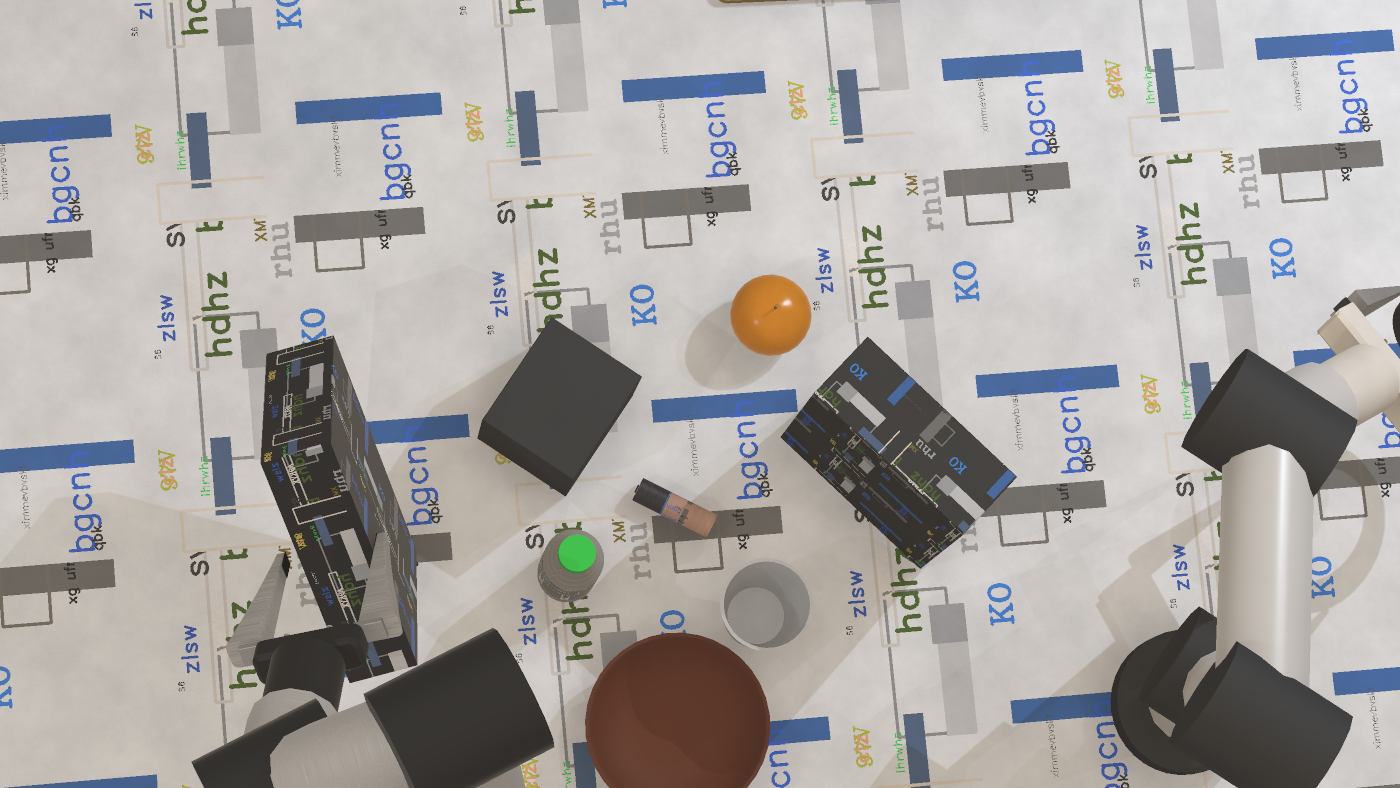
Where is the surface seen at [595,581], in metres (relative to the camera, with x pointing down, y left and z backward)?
(0.153, 0.086, -3.062)

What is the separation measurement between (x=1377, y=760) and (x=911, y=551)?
0.44 metres

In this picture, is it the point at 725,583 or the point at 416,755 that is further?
the point at 725,583

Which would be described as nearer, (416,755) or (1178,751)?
(416,755)

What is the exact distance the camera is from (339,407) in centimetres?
293.5

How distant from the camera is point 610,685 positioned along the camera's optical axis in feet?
10.18

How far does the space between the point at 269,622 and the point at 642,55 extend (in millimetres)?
648

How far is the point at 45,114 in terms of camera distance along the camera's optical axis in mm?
3159

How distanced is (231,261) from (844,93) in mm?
546

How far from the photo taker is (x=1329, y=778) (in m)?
3.17

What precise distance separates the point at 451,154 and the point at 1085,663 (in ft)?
2.27

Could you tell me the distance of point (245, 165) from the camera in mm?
3169

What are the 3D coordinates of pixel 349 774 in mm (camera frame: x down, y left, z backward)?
(264, 243, -2599)

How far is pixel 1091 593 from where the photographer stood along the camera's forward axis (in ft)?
10.43

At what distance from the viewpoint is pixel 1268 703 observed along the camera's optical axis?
2709 mm

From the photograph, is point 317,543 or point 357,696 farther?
point 357,696

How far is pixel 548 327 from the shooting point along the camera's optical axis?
10.085ft
